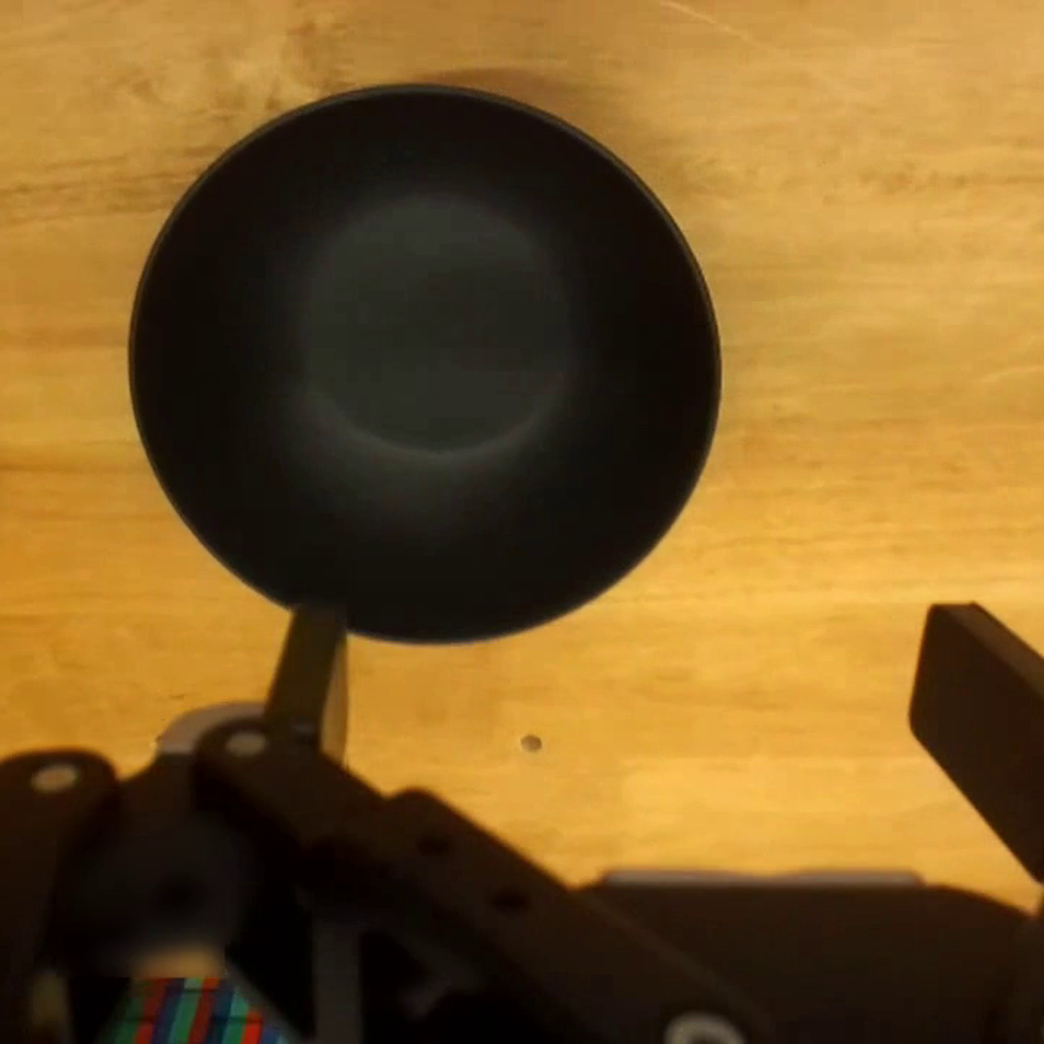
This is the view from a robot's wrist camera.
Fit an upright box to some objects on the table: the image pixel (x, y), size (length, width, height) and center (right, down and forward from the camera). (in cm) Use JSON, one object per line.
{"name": "black bowl", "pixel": [421, 363], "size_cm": [16.7, 15.7, 7.3], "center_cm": [-2.9, -5.4, 33.8]}

